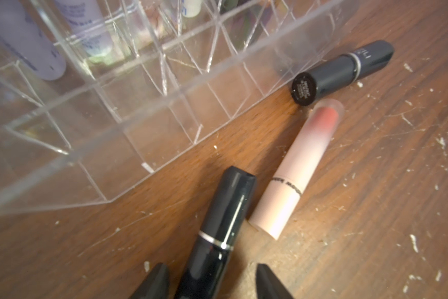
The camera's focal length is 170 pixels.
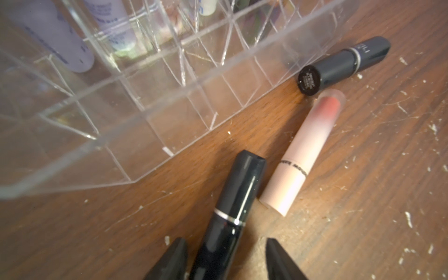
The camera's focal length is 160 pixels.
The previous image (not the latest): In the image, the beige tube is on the right.
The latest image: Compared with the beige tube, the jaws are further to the left in the image.
